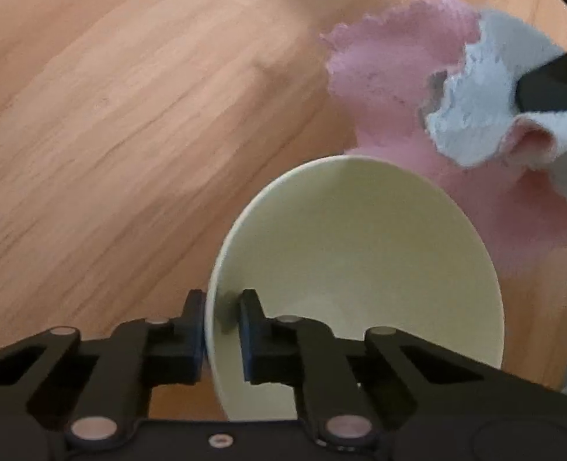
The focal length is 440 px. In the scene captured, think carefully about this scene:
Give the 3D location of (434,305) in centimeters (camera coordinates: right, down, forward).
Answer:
(6.1, 3.0, 16.7)

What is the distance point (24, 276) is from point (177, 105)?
106mm

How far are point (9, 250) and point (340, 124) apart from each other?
0.172 meters

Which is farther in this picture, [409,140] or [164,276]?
[409,140]

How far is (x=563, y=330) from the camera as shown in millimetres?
237

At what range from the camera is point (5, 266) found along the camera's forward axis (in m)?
0.154

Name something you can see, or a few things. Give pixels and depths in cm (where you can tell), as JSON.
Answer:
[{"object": "cloth", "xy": [456, 109]}, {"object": "pale cream bowl", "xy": [363, 261], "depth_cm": 17.0}, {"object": "wooden table", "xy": [83, 98], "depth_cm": 18.6}]

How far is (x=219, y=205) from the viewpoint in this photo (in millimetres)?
192

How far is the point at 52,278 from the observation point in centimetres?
15.9

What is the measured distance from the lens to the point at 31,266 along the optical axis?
158 millimetres

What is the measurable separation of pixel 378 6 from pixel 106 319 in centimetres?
25.8

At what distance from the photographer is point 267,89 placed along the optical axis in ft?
0.715

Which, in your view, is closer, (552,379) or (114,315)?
(114,315)

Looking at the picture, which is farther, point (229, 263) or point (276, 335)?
point (229, 263)

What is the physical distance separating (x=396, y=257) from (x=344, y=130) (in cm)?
8.6

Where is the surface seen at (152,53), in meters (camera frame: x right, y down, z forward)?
(-0.066, -0.091, 0.204)

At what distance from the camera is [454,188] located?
0.238 meters

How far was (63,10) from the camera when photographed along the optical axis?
196mm
